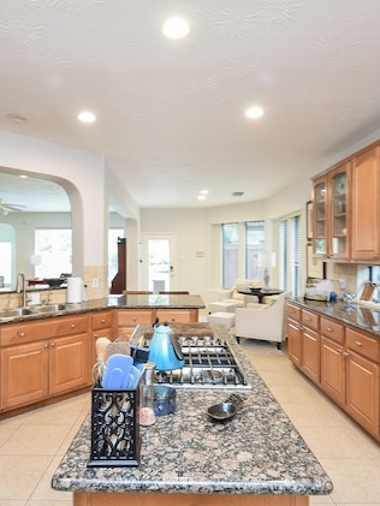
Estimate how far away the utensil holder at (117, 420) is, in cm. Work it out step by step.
Opposite edges: (118, 389), (114, 467)
Actual span ≈ 20.4 cm
Span in the image = √((118 − 114)² + (467 − 389)²) = 78 px
Focal length ≈ 350 px
Depth = focal length × actual span ÷ span in the image = 350 × 20.4 ÷ 78 = 91.5 cm
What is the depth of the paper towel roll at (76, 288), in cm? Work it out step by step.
Opposite edges: (75, 276), (75, 303)
Actual span ≈ 30.0 cm
Span in the image = 303 − 276 = 27 px
Depth = focal length × actual span ÷ span in the image = 350 × 30.0 ÷ 27 = 388.9 cm
